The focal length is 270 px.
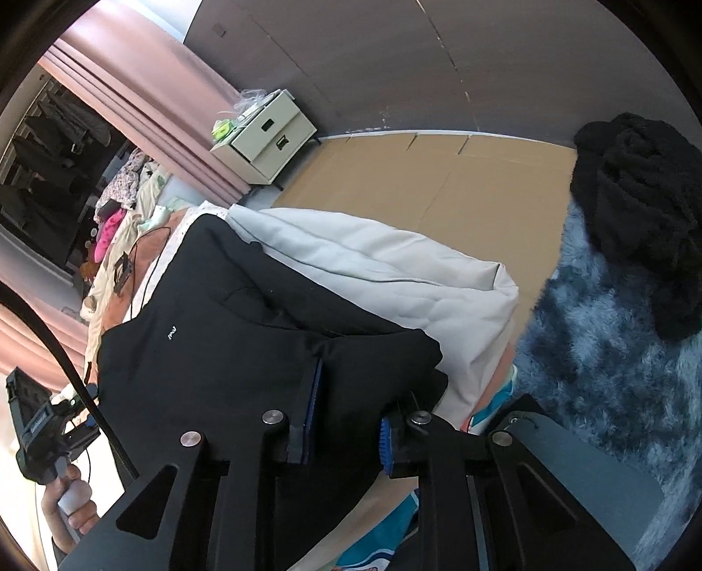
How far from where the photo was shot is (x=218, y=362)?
0.556 feet

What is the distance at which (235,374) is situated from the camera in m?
0.161

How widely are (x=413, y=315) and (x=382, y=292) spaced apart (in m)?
0.028

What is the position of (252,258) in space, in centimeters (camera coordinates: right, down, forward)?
(-7.8, -2.2, 20.9)

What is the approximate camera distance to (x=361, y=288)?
0.196 meters

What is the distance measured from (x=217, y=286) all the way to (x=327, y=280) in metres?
0.090

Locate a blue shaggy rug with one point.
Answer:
(606, 387)

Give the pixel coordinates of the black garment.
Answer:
(217, 351)

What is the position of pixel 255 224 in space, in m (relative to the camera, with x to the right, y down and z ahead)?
(-0.094, -0.061, 0.258)

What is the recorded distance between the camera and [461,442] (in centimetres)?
6.6

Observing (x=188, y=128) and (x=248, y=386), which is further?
(x=188, y=128)

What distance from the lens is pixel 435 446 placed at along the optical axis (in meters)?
0.066

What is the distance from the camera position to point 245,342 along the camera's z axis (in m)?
0.172

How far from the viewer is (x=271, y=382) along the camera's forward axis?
0.151 meters

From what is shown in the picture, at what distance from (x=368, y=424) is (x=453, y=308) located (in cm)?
9.8

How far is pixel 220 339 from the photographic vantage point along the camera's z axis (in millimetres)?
179

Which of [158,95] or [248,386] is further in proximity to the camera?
[158,95]
